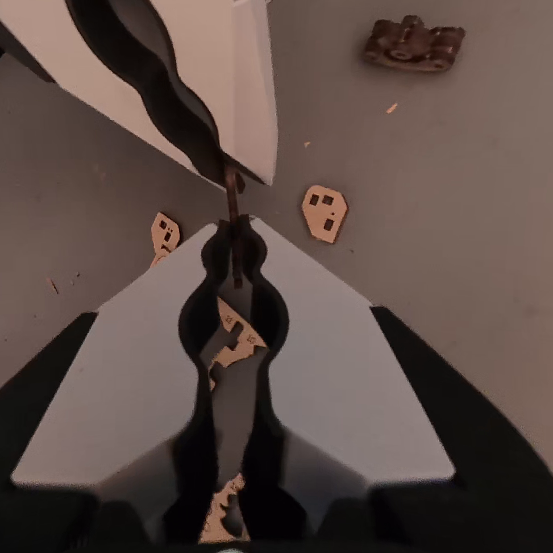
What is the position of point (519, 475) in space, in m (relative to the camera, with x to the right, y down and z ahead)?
(0.034, 0.028, 0.069)

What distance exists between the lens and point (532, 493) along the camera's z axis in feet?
0.22

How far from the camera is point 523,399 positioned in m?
0.15

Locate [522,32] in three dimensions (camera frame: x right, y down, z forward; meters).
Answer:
(0.078, -0.079, 0.153)

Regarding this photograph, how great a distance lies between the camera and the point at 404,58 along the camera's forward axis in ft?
0.52

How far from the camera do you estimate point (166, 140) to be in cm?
13.2

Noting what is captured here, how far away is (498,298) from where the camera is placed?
153 mm

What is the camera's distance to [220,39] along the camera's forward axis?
4.08 inches

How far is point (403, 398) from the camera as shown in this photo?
0.259 ft

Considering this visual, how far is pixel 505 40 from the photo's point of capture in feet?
0.51

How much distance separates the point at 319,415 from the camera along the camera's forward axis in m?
0.07
